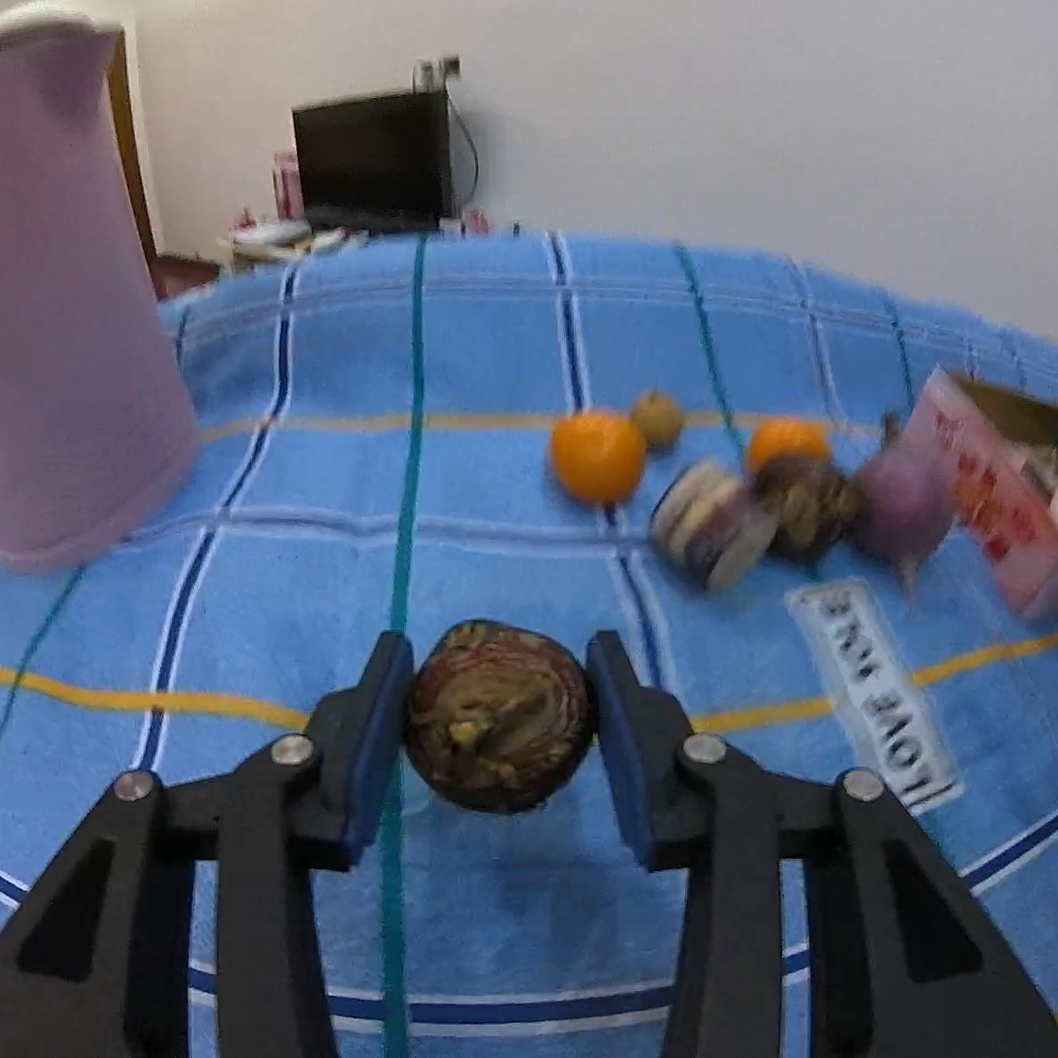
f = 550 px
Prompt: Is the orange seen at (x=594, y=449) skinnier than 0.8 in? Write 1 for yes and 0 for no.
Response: 0

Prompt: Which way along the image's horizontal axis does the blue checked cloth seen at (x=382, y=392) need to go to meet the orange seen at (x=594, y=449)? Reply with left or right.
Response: right

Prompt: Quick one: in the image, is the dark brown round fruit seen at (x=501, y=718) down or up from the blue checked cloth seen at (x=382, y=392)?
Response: down

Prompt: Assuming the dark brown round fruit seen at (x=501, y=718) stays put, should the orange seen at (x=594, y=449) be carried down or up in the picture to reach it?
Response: down

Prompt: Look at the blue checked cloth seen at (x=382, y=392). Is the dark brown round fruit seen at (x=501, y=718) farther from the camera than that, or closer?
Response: closer

